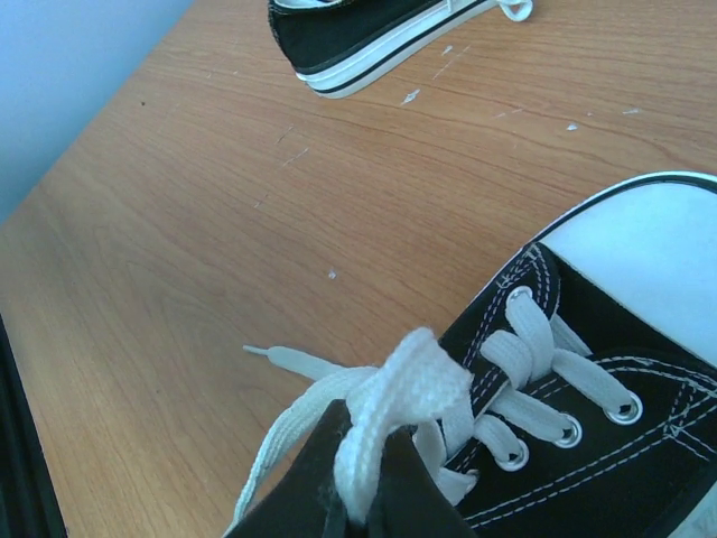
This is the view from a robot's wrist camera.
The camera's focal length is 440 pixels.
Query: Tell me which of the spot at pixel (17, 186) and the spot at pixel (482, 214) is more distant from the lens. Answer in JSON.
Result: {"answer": "spot at pixel (17, 186)"}
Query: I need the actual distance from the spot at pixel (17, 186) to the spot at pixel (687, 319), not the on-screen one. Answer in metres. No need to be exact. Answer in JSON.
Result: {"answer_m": 0.68}
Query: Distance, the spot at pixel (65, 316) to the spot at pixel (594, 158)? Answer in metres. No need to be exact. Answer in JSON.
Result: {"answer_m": 0.38}
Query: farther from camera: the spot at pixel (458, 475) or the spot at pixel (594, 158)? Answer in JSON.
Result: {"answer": "spot at pixel (594, 158)"}
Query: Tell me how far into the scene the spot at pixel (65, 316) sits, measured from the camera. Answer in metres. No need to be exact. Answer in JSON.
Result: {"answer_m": 0.35}
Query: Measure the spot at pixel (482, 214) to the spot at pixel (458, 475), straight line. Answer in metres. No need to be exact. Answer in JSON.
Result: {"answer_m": 0.12}
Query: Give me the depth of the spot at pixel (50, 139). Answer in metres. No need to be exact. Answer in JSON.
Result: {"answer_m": 0.55}
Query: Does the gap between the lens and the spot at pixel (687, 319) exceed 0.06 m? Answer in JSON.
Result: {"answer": true}
